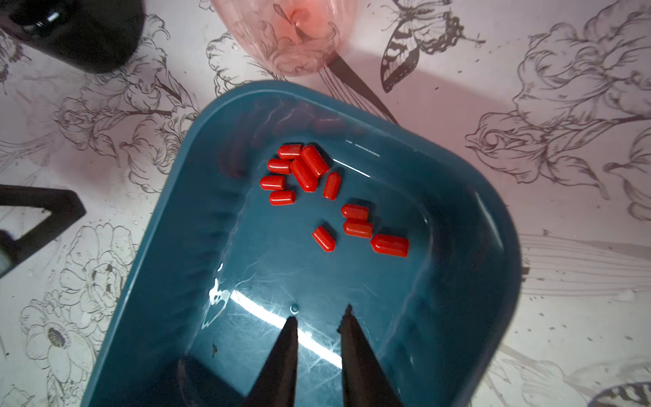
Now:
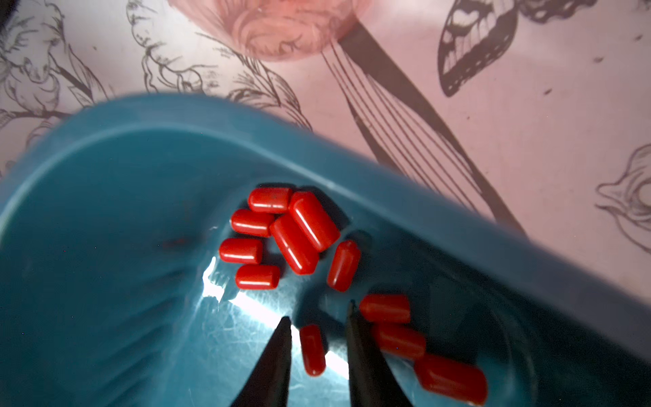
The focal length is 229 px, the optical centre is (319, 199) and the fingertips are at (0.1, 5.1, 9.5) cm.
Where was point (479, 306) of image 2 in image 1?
[409, 206]
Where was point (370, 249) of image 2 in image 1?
[346, 177]
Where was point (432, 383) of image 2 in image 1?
[380, 248]
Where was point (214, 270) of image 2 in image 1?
[255, 197]
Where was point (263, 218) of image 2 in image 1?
[286, 162]
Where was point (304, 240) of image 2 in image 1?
[309, 172]
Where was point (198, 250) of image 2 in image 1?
[247, 183]
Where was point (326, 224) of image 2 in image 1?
[321, 162]
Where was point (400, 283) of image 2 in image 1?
[363, 196]
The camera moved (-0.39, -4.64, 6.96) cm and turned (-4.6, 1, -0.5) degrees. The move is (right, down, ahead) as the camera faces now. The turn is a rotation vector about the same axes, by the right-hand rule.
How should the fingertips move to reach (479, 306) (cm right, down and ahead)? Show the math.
Match in image 1: (409, 206)
Lens distortion: small
Corrected for the turn = (409, 206) rotated by (4.6, -1, 0.5) degrees = (404, 188)
Shift in y = 188 − 306 = -118 px
Pixels from centre = 188 − 199 = -11 px
Depth = (focal length × move down − pixels from centre × move ahead) ÷ shift = (229 × (-4.64) − (-11) × 6.96) ÷ (-118) = (-1062.56 − (-76.56)) ÷ (-118) = -986 ÷ (-118) = 8.4 cm
Right of the camera ≈ 5.8 cm
Down from the camera ≈ 3.6 cm
Offset = (right, down, depth) − fingertips = (5.8, 3.6, 8.4) − (0.1, 5.1, 9.5) = (5.7, -1.5, -1.1) cm
Between the fingers? no
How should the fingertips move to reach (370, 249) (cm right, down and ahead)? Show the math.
Match in image 1: (346, 177)
Lens distortion: small
Corrected for the turn = (346, 177) rotated by (4.6, -1, 0.5) degrees = (343, 159)
Shift in y = 159 − 249 = -90 px
Pixels from centre = 159 − 199 = -40 px
Depth = (focal length × move down − pixels from centre × move ahead) ÷ shift = (229 × (-4.64) − (-40) × 6.96) ÷ (-90) = (-1062.56 − (-278.4)) ÷ (-90) = -784.16 ÷ (-90) = 8.7 cm
Right of the camera = (x − centre x) × depth ÷ focal length = (370 − 319) × 8.7 ÷ 229 = 1.9 cm
Down from the camera = (y − centre y) × depth ÷ focal length = (249 − 199) × 8.7 ÷ 229 = 1.9 cm
Offset = (right, down, depth) − fingertips = (1.9, 1.9, 8.7) − (0.1, 5.1, 9.5) = (1.8, -3.2, -0.8) cm
Between the fingers? no
